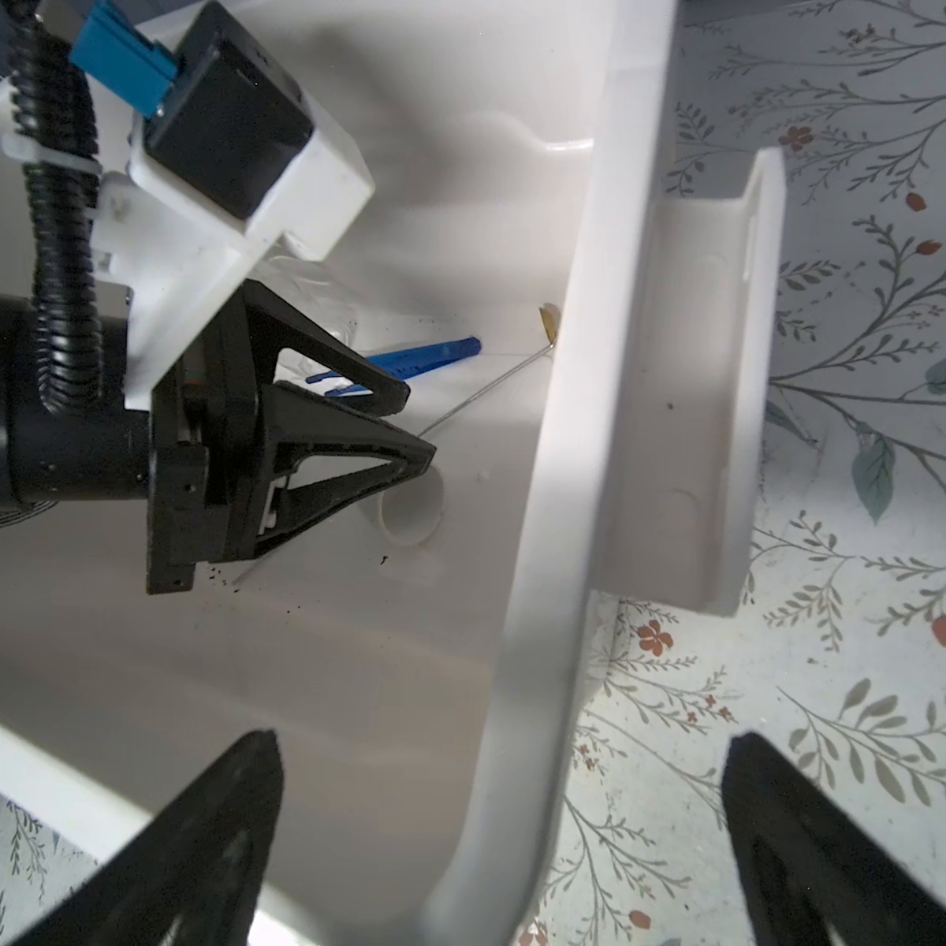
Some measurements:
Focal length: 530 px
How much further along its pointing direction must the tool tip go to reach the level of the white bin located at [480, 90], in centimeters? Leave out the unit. 15.7
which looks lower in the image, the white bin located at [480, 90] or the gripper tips the gripper tips
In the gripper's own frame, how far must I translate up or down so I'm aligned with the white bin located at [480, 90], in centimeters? 11.2 up
